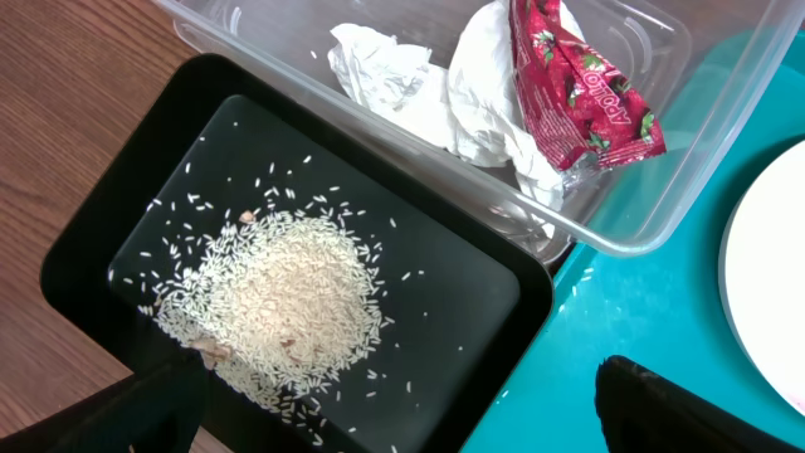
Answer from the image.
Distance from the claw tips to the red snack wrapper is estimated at 174 millimeters.
